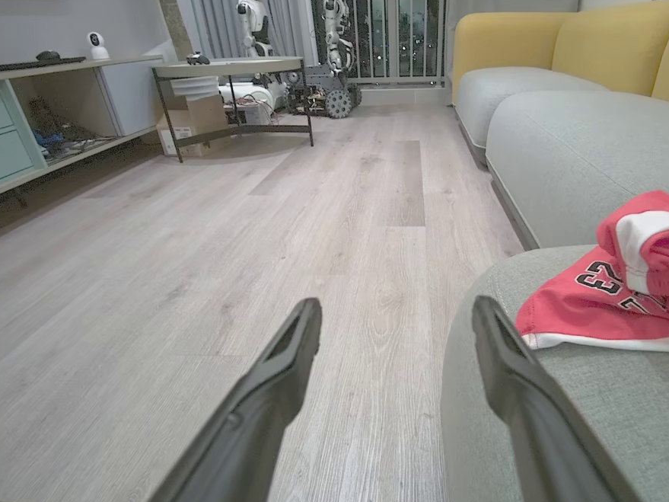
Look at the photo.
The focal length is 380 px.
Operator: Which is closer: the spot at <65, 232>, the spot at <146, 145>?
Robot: the spot at <65, 232>
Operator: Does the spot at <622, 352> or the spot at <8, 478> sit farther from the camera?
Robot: the spot at <8, 478>
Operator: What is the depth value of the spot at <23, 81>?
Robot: 1.94 m
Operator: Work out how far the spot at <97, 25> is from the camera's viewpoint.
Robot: 2.30 m
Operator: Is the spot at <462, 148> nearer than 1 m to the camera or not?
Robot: no
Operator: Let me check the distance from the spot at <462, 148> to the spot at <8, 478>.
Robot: 2.05 m
